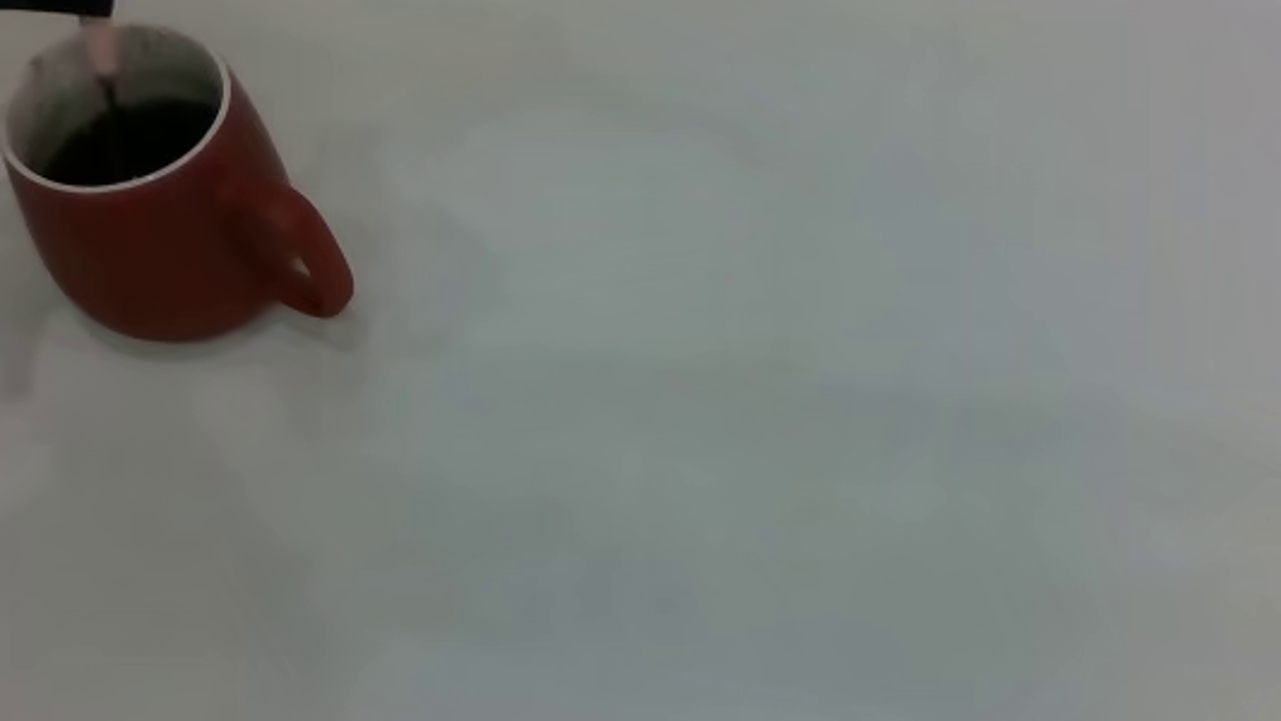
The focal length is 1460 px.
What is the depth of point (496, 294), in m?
0.592
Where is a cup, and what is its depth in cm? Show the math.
Location: (164, 236)
Endpoints: (46, 267), (264, 132)
Size in pixels = √((264 − 46)² + (267 − 132)²) = 256 px
True size ≈ 9.6 cm
Distance from the camera = focal length × true size ÷ size in pixels = 1460 × 9.6 ÷ 256 = 54.8 cm
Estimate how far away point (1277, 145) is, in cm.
63.1
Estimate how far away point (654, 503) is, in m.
0.545
